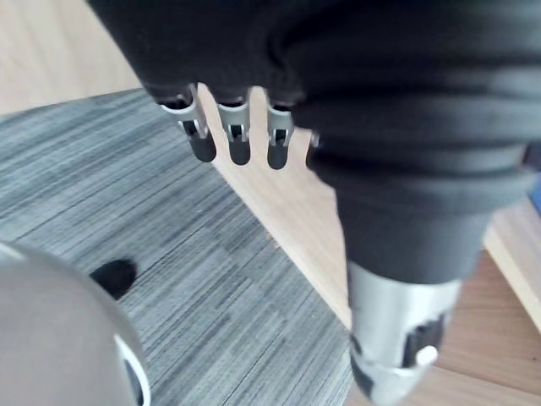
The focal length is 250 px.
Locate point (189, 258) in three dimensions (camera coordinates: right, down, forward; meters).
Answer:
(-0.192, 0.109, 0.562)

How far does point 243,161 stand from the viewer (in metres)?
0.192

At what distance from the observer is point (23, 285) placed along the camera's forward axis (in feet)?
0.527

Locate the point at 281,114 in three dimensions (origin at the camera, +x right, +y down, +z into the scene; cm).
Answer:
(0.3, -4.8, 13.0)

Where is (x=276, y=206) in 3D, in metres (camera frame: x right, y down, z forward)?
(0.000, -0.005, 0.617)

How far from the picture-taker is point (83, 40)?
357mm

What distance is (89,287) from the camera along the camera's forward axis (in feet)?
0.661

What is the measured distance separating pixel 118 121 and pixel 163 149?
10.1cm

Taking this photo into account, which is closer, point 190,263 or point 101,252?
point 101,252

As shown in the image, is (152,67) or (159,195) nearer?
(152,67)

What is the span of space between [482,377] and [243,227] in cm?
55.5

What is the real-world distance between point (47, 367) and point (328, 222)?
600 mm

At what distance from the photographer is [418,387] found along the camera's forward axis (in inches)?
20.45

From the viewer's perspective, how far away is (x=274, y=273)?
647mm

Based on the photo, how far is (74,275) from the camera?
0.653ft

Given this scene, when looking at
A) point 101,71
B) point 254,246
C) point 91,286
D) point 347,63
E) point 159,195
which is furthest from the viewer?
point 254,246

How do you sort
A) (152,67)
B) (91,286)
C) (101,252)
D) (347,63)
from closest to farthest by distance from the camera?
(347,63)
(152,67)
(91,286)
(101,252)

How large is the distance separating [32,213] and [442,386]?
2.717 feet

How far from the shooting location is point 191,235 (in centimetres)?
57.3

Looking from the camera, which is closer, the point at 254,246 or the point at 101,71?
the point at 101,71

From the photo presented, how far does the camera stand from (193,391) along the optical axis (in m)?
0.512

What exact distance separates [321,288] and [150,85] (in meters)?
0.667

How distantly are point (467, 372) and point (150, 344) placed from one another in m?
0.610
